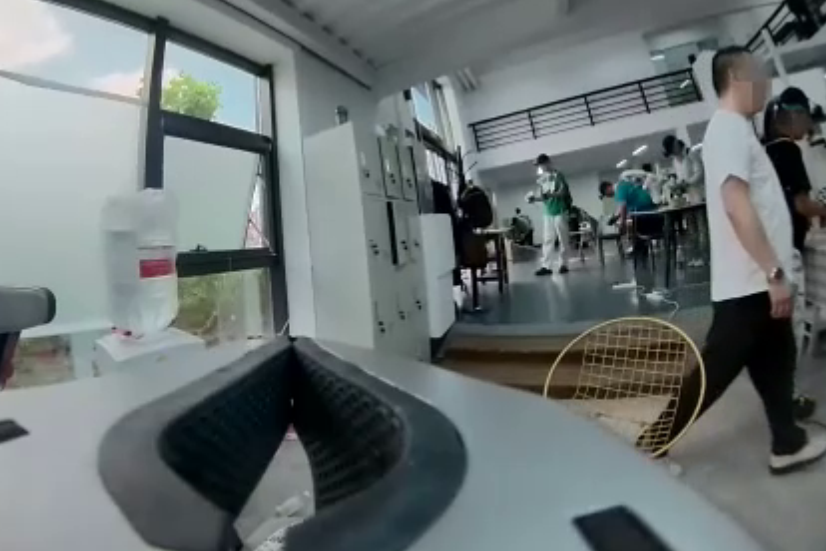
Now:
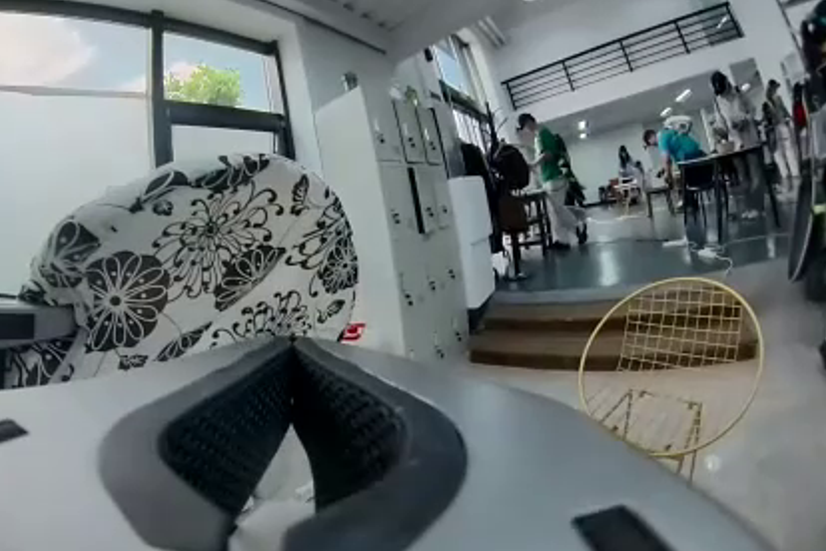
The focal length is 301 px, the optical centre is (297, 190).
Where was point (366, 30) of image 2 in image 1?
[355, 66]
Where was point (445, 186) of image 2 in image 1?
[417, 221]
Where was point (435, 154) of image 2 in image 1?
[411, 191]
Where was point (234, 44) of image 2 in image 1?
[230, 62]
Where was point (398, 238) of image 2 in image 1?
[374, 267]
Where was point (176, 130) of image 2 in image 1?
[168, 142]
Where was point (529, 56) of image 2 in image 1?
[497, 103]
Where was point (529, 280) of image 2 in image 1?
[486, 313]
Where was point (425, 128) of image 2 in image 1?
[404, 165]
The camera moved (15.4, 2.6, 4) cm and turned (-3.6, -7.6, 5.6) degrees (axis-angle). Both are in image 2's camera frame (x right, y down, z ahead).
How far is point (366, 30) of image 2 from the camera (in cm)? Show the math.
In image 1: (355, 66)
Lens distortion: too large to triangulate
Depth ~ 245.4 cm
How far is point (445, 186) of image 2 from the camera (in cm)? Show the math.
In image 1: (417, 221)
Lens distortion: too large to triangulate
Depth ~ 202.7 cm
